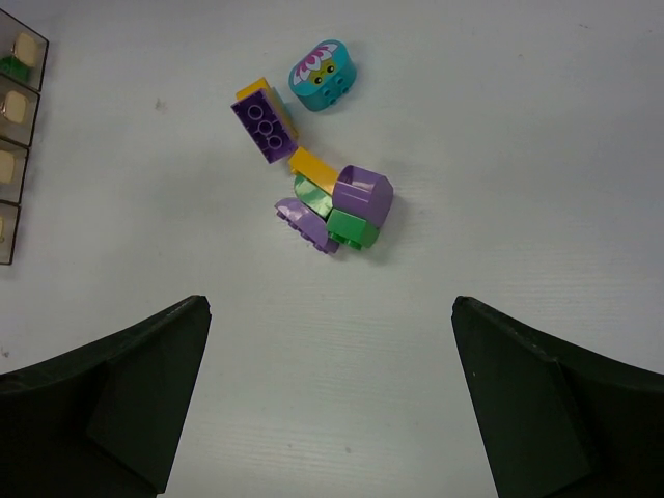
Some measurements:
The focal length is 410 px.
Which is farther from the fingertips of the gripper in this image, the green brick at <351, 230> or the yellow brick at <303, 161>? yellow brick
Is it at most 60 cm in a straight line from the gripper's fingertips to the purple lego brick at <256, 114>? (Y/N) Y
